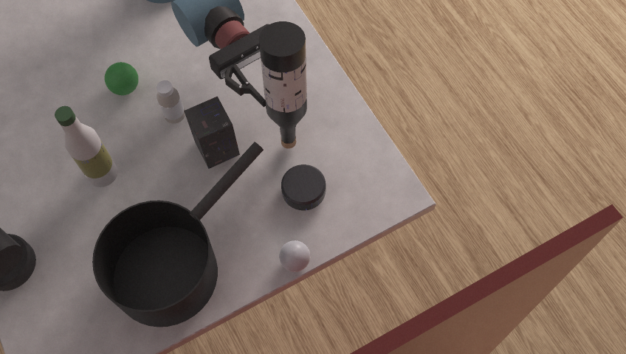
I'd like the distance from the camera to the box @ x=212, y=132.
About 1.31 metres.
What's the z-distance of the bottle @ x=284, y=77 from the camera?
About 1.19 metres.
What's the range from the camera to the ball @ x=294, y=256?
About 1.27 metres.
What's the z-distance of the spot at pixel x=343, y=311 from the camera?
About 1.92 metres.
